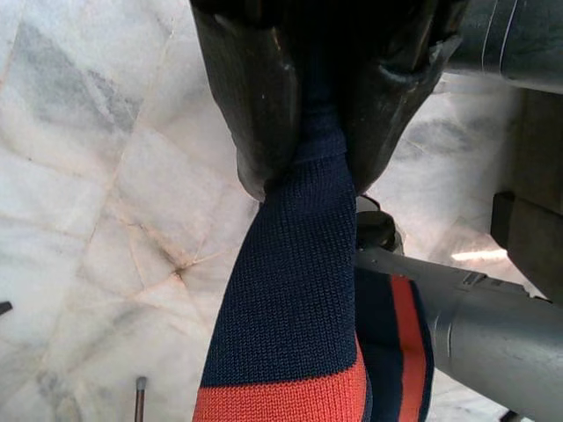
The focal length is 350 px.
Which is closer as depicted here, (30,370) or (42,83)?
(42,83)

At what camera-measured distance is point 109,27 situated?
65.0 cm

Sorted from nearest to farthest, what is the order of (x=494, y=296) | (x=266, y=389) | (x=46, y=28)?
1. (x=266, y=389)
2. (x=494, y=296)
3. (x=46, y=28)

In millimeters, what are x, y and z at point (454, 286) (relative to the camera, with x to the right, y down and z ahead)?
(150, 58, 299)

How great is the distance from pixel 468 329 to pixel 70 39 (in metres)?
0.776

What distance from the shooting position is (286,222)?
7.3 cm

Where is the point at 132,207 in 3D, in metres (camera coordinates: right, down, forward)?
(-0.325, -0.023, 0.773)

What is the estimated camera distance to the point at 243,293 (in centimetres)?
7.3

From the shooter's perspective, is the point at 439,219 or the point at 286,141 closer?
the point at 286,141

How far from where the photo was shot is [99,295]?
83.6 centimetres

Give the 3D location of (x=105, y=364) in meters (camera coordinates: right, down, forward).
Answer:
(-0.453, 0.379, 0.908)

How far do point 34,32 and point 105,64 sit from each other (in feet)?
0.403

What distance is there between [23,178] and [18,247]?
0.163 m

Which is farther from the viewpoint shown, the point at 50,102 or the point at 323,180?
the point at 50,102

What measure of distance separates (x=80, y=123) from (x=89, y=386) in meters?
0.681

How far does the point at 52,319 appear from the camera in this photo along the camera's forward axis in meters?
0.843

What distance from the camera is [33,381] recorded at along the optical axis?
896 millimetres

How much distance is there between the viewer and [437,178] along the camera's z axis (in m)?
0.840

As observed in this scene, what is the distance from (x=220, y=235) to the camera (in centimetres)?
83.1

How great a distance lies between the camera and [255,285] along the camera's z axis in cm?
7.2

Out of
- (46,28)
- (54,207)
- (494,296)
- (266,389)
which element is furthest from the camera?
(54,207)

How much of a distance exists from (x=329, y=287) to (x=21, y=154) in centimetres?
83.7

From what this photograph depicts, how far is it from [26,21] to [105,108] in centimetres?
18.4
